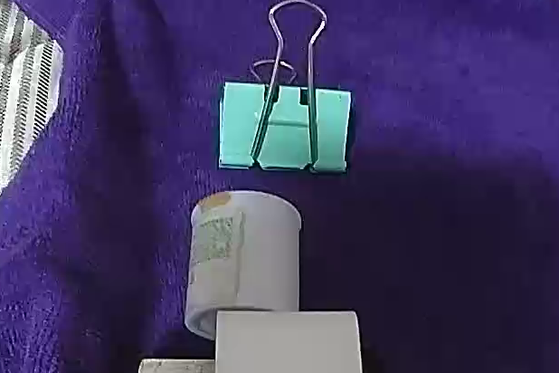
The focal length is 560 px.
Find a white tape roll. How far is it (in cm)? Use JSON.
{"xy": [246, 234], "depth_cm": 13.4}
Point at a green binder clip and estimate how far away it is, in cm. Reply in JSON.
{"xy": [277, 128], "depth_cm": 17.2}
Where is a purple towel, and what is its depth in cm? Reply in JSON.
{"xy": [513, 242], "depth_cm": 17.6}
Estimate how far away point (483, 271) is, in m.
0.17
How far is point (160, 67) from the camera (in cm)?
18.5
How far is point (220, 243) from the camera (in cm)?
13.3
